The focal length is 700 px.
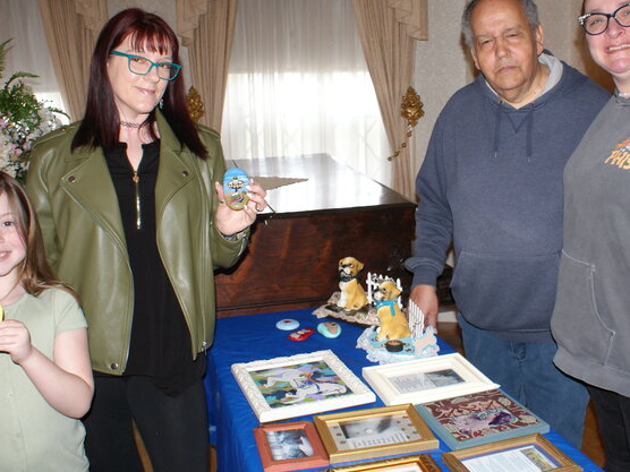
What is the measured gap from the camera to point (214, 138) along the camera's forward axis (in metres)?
2.05

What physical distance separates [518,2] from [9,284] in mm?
1520

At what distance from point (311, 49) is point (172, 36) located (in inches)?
156

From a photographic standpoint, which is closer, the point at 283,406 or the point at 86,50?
the point at 283,406

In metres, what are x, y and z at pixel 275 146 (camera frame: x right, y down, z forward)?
(-0.32, -0.74, 5.80)

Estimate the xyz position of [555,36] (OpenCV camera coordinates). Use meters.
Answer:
(1.72, -1.42, 4.86)

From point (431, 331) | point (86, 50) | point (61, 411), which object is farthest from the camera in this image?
point (86, 50)

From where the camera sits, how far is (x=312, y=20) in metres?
5.64

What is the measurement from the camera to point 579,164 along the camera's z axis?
65.7 inches

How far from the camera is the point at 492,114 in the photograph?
2039 mm

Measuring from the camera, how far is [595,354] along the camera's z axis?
1.64 meters

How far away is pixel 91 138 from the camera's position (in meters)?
1.85

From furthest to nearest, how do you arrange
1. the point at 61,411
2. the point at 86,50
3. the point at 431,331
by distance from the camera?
the point at 86,50, the point at 431,331, the point at 61,411

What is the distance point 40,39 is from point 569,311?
4.83 m

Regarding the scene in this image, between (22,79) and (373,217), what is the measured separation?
11.5ft

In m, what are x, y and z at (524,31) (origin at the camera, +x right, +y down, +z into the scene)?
(0.59, -0.58, 1.92)

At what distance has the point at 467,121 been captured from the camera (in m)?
2.09

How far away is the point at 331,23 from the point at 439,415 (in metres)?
4.52

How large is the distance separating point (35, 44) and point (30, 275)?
13.7ft

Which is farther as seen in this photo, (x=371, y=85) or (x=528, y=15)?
(x=371, y=85)

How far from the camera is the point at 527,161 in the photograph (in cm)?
195

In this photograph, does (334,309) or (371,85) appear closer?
(334,309)

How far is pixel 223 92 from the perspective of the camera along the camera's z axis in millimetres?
5486
